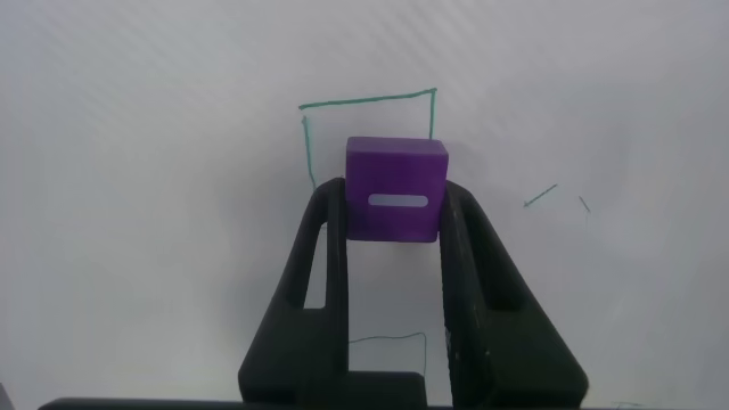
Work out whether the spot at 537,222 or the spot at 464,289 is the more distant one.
spot at 537,222
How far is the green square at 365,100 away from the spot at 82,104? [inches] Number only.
3.8
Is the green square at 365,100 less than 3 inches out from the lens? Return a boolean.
False
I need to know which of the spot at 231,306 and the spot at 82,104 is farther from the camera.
spot at 231,306
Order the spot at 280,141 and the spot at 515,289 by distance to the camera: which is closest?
spot at 515,289
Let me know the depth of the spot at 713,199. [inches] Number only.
5.7
